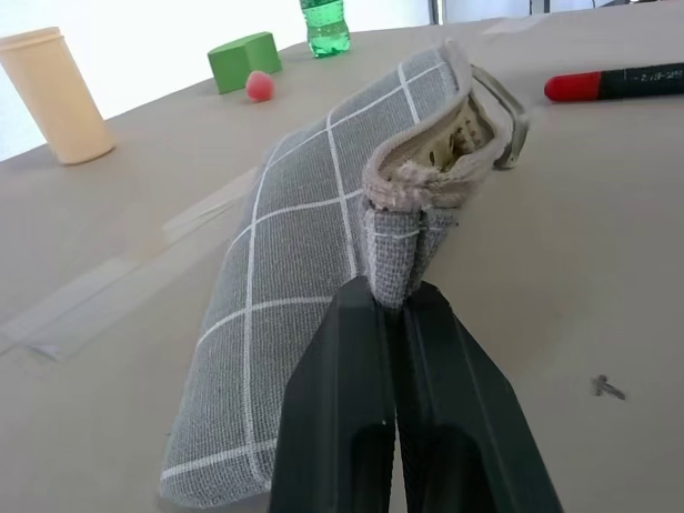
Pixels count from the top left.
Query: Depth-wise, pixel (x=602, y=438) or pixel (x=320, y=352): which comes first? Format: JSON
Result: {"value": "pixel (x=320, y=352)"}
